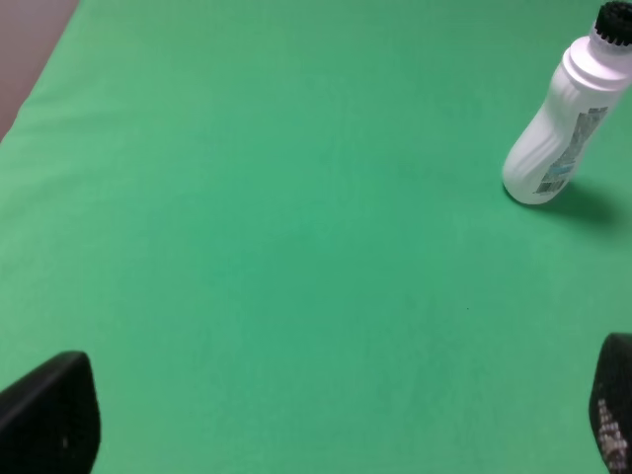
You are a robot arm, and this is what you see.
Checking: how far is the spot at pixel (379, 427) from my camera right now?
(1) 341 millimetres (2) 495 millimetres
1
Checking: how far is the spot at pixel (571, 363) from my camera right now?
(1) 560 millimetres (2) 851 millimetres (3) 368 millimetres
3
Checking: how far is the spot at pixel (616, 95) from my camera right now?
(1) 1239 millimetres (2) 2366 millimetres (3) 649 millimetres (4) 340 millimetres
4
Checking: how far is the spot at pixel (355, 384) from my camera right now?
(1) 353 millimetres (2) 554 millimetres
1
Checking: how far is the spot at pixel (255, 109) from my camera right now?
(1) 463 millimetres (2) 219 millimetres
1
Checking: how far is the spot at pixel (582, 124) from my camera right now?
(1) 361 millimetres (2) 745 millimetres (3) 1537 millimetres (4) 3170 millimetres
1
